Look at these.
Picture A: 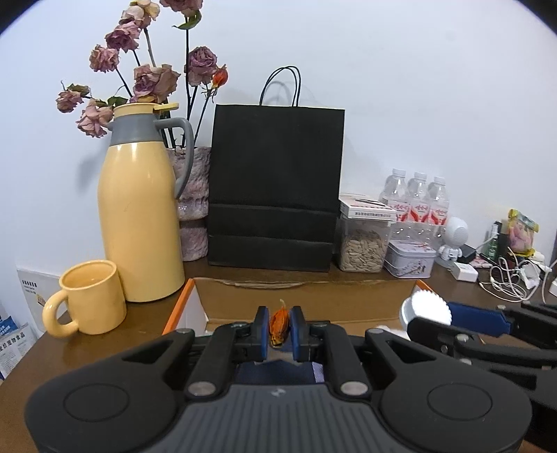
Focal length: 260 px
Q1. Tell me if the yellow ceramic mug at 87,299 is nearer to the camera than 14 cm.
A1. no

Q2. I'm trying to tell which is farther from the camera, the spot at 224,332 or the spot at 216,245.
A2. spot at 216,245

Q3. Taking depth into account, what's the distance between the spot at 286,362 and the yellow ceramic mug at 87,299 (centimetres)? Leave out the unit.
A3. 26.0

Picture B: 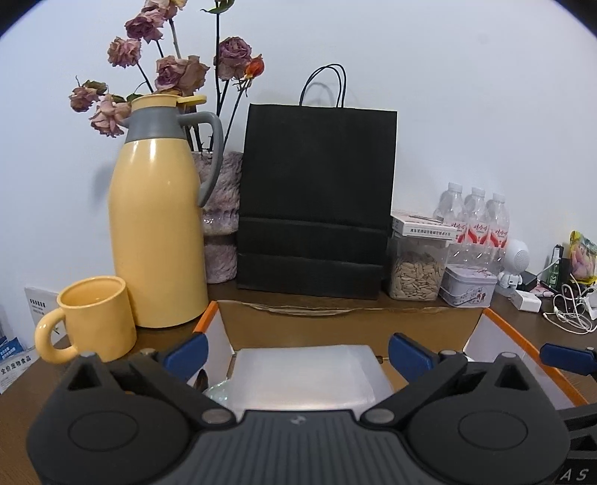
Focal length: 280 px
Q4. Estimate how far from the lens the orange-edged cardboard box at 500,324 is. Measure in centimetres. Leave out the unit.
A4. 25.6

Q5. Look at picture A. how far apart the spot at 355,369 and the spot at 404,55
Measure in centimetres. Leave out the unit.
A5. 71.4

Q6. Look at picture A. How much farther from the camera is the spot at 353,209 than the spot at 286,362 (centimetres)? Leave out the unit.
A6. 22.5

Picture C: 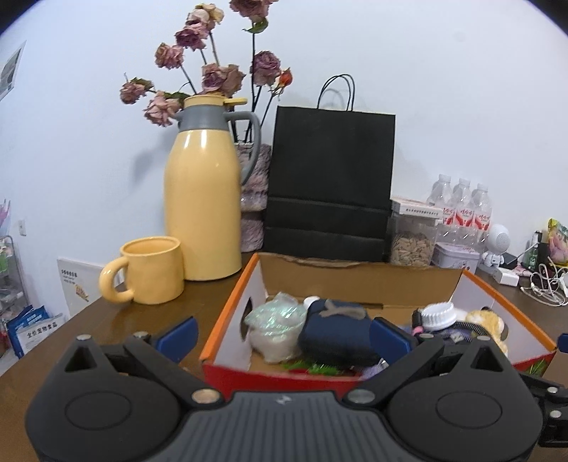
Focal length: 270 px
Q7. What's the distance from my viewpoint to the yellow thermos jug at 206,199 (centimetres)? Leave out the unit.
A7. 39.2

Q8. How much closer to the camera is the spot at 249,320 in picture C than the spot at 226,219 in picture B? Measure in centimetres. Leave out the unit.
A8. 21.3

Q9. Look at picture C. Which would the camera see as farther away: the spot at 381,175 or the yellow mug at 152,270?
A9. spot at 381,175

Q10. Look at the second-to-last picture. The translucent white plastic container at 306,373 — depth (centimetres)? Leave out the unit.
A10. 13.9

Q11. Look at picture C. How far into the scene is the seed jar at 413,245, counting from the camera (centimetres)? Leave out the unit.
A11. 51.0

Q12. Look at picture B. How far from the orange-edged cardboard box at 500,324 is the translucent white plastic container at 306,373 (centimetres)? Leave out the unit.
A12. 25.9

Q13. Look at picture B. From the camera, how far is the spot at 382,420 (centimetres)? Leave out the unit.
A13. 5.8

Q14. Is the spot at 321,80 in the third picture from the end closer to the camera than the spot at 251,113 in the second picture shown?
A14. no

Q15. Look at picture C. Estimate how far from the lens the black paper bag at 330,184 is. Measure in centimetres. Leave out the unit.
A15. 51.4

